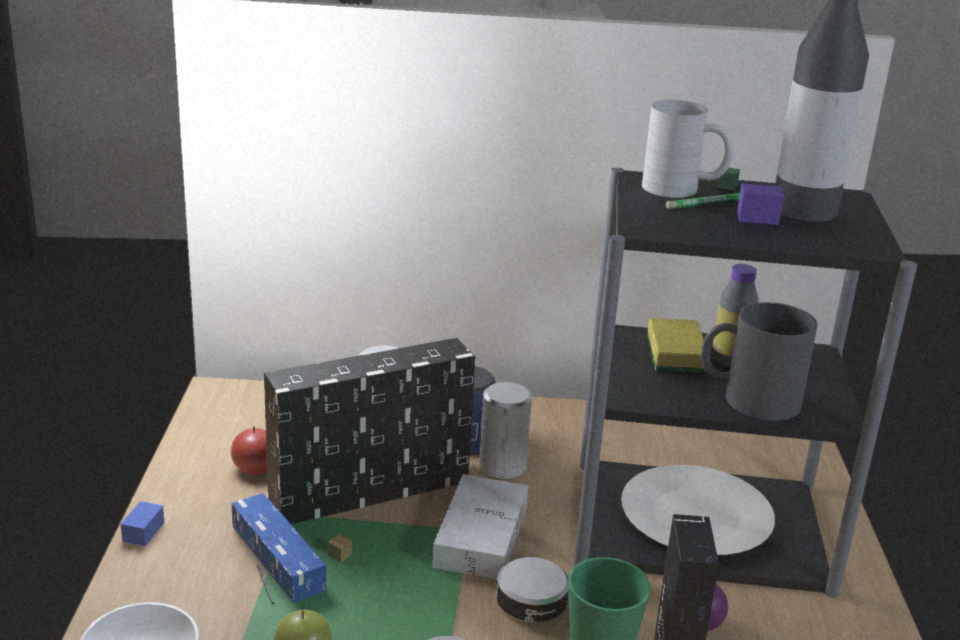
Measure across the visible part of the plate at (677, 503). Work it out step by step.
Actual span ≈ 19.9 cm
Opposite edges: (622, 493), (774, 523)
Span in the image = √((774 − 622)² + (523 − 493)²) = 155 px
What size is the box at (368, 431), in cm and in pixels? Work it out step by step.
Actual span ≈ 27.2 cm
Opposite edges: (266, 450), (471, 413)
Span in the image = √((471 − 266)² + (450 − 413)²) = 208 px
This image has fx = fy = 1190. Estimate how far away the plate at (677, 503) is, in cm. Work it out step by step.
Distance = focal length × actual span ÷ span in the image = 1190 × 19.9 ÷ 155 = 152.8 cm
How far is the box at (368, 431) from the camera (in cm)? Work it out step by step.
Distance = focal length × actual span ÷ span in the image = 1190 × 27.2 ÷ 208 = 155.6 cm
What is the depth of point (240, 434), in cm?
160.7
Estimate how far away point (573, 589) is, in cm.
126.4
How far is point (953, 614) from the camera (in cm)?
285.4
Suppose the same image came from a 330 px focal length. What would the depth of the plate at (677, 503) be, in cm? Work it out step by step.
Distance = focal length × actual span ÷ span in the image = 330 × 19.9 ÷ 155 = 42.4 cm
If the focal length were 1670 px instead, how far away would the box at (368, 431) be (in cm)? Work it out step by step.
Distance = focal length × actual span ÷ span in the image = 1670 × 27.2 ÷ 208 = 218.4 cm
